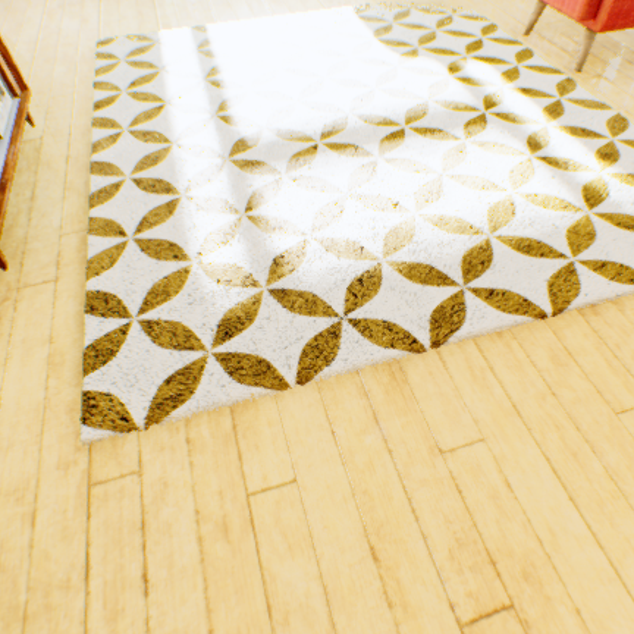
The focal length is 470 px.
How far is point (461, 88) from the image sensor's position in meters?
3.39

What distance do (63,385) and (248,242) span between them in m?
1.04

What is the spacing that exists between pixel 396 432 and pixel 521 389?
529mm

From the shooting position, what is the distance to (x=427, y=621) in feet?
4.22

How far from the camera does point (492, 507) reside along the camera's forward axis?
4.85ft

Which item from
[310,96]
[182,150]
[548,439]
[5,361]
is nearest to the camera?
[548,439]

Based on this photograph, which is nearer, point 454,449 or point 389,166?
point 454,449

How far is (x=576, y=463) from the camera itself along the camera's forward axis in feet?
5.08

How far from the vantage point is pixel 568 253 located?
220 centimetres

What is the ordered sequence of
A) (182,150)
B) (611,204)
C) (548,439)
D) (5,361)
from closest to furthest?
(548,439) < (5,361) < (611,204) < (182,150)

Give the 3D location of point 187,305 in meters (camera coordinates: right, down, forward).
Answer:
(-0.57, -0.04, 2.15)

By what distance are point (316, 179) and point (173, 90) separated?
161cm

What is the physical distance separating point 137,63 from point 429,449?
386 centimetres

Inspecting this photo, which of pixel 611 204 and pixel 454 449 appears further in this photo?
pixel 611 204

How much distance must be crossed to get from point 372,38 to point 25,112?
2688mm

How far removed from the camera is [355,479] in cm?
159

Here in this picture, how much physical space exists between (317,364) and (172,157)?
6.00ft

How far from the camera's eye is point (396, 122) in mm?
3113

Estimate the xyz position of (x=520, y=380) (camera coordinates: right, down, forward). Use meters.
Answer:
(0.81, 0.26, 1.79)

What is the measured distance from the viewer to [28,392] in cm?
195

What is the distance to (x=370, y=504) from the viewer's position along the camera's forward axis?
1526 millimetres

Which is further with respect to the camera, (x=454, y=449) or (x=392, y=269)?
(x=392, y=269)

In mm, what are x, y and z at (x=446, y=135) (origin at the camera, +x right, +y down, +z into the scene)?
(832, -1135, 2975)
